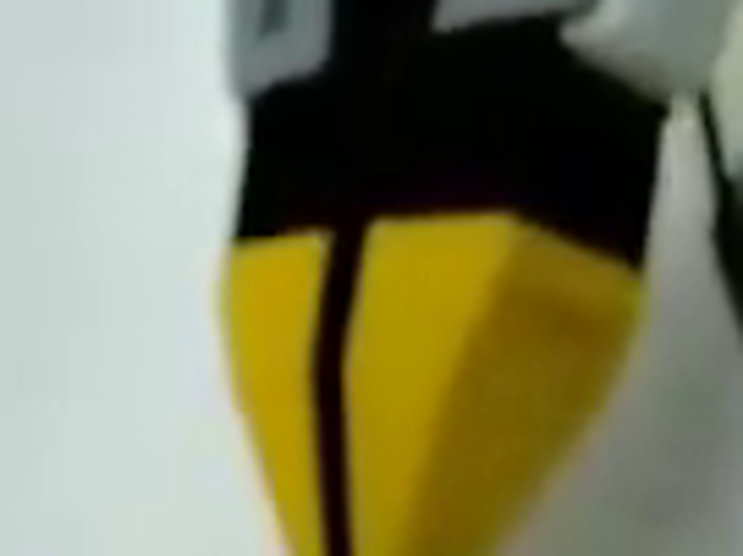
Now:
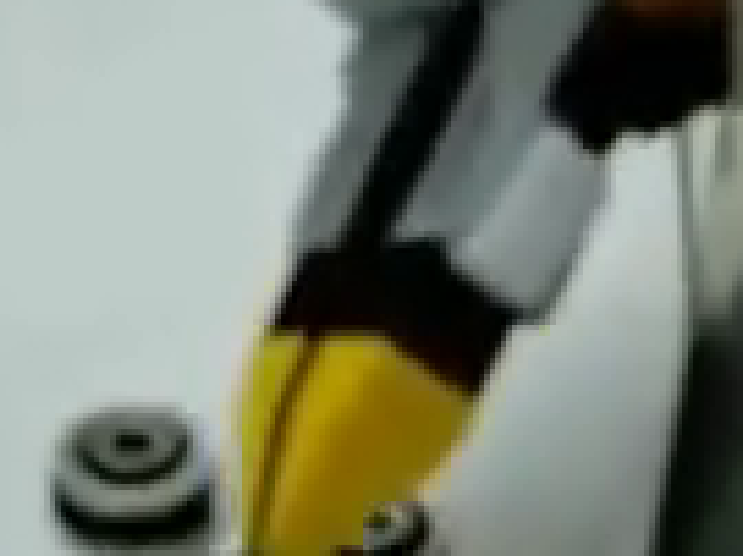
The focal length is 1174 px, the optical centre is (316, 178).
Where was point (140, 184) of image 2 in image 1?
out of view
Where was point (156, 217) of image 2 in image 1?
out of view
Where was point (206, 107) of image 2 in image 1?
out of view
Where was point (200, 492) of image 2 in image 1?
out of view
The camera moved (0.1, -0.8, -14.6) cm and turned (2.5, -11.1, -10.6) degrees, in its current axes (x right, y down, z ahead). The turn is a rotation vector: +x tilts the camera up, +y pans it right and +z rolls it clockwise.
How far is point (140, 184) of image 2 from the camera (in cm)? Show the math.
In image 1: out of view, so can't triangulate
Estimated depth ≈ 45.9 cm
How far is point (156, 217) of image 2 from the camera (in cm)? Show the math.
In image 1: out of view, so can't triangulate
Estimated depth ≈ 43.8 cm
